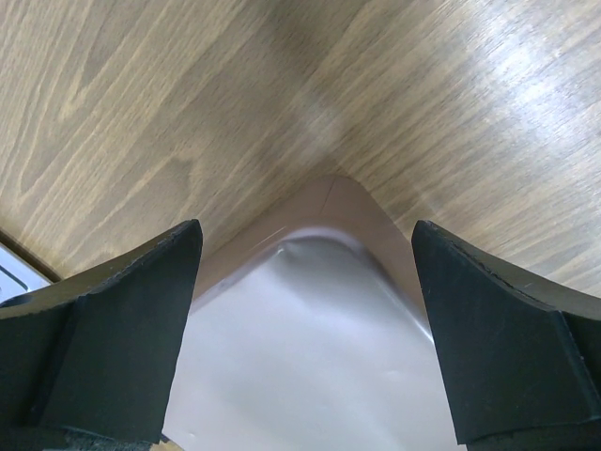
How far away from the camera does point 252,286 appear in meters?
0.164

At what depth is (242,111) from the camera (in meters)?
0.192

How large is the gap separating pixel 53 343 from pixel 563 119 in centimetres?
20.1

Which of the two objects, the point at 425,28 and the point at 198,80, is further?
the point at 198,80

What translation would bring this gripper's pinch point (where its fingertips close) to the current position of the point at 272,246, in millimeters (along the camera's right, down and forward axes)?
(-12, -9, 7)

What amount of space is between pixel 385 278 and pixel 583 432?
0.090 metres

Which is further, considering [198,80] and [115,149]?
[115,149]

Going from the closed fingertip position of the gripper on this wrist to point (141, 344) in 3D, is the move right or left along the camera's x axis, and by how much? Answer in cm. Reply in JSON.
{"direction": "left", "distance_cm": 4.4}

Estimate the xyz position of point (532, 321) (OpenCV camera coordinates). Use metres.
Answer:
(0.049, 0.020, 0.078)

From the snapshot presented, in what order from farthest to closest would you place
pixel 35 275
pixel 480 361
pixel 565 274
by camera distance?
pixel 35 275 → pixel 565 274 → pixel 480 361

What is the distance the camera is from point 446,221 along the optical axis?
19.1cm

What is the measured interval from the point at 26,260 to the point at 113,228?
8.8 cm

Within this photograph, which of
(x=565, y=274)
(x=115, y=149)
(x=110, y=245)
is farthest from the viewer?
(x=110, y=245)

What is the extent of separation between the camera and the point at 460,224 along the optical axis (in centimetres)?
19.0

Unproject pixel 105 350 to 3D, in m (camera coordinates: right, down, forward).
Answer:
(-0.046, 0.028, 0.083)

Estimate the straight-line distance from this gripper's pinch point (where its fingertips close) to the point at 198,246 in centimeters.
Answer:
4.4

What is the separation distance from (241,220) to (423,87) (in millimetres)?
119

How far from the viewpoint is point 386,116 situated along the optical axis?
17.7cm

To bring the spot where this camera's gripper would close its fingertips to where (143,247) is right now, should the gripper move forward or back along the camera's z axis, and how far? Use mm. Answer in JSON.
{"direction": "back", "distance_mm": 35}

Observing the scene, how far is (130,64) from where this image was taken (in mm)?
195

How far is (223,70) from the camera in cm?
18.6

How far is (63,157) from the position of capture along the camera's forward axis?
0.225m

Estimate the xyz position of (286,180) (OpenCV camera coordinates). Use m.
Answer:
(-0.010, -0.025, 0.200)

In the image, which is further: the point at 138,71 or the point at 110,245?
the point at 110,245

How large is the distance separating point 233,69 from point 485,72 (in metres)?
0.119

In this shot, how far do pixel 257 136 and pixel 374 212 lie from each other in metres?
0.073

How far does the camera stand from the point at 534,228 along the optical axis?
0.183m
